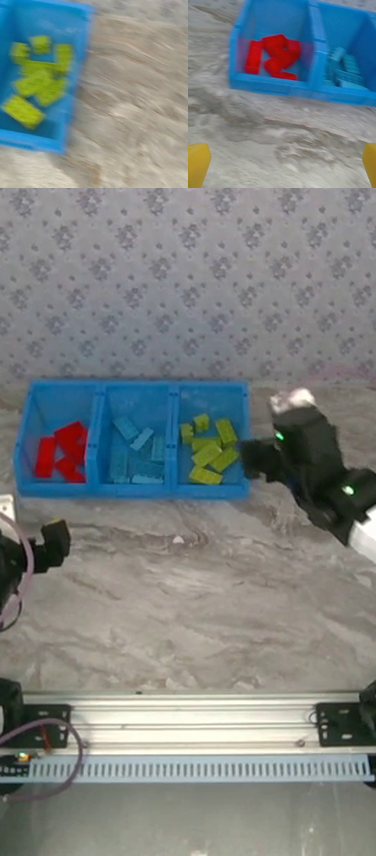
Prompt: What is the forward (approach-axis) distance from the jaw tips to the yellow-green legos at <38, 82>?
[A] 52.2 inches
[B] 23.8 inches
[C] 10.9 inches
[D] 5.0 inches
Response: C

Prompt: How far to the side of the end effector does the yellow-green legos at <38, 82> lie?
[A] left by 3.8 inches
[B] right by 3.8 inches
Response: A

